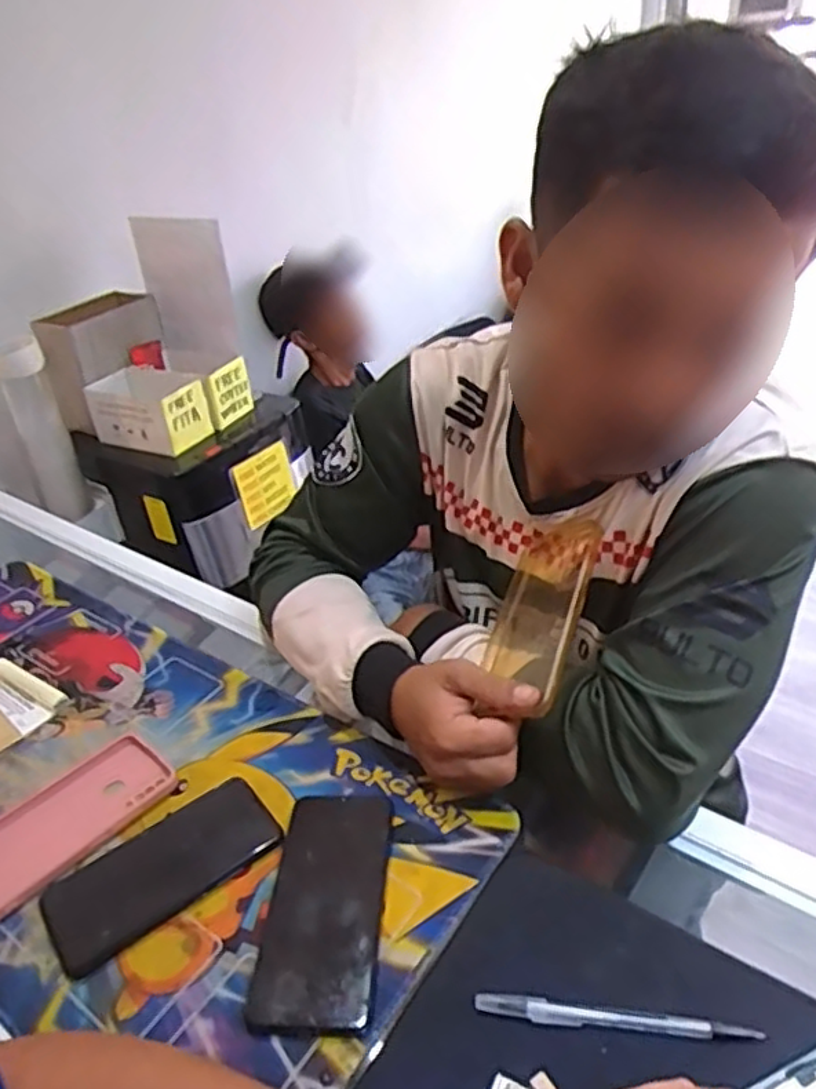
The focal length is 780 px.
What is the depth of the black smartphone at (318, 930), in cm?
52.1
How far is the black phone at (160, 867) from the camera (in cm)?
55.0
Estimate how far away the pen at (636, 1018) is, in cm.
44.6
